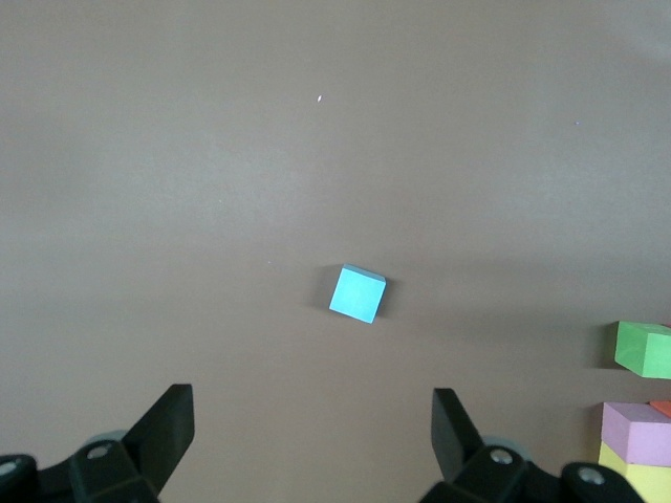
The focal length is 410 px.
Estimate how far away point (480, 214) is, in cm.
58.0
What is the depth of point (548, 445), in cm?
60.6
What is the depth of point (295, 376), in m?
0.620
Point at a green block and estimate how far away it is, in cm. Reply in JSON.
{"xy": [645, 349], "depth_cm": 52.5}
